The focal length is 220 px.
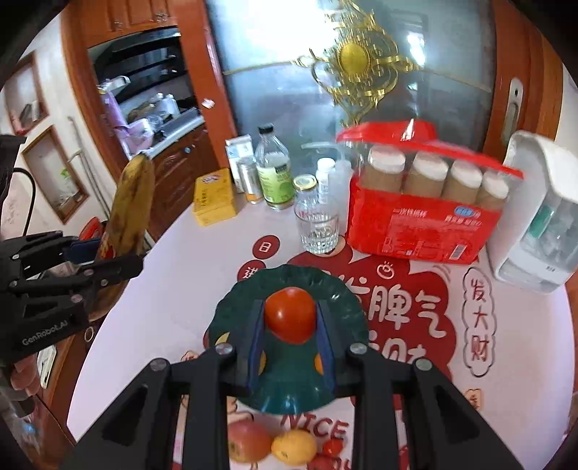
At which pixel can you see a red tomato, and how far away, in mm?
[290, 313], 107 mm

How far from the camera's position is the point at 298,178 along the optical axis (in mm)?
480

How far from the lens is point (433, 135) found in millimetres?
235

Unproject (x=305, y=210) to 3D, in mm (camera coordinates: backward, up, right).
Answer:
(-417, 74, 30)

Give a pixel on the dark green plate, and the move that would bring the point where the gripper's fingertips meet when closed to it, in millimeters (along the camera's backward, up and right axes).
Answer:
(336, 300), offset (-202, -44, 71)

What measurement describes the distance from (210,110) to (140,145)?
885mm

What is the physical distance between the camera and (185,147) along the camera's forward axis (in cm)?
127.1

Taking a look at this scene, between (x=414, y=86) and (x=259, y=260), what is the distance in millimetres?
471

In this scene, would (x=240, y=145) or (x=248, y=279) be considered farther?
(x=240, y=145)

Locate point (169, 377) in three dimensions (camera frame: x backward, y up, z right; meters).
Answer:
(-0.062, -0.047, -0.044)

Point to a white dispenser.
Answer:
[538, 217]

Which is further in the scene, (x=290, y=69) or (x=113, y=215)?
(x=290, y=69)

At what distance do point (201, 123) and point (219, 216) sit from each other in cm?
126.1

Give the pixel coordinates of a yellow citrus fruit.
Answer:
(293,447)

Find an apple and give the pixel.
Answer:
(249, 445)

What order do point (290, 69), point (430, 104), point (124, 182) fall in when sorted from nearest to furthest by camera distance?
point (124, 182), point (430, 104), point (290, 69)

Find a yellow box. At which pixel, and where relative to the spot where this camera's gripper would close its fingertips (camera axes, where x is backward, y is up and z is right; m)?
(213, 197), offset (-0.380, 0.162, -0.188)

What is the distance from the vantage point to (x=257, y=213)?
52.1 cm

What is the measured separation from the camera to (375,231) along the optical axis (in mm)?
345

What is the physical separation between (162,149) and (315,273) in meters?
1.276

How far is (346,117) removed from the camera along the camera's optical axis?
40.4 cm

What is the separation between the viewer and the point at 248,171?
1.580 feet

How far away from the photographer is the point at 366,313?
1.075 ft
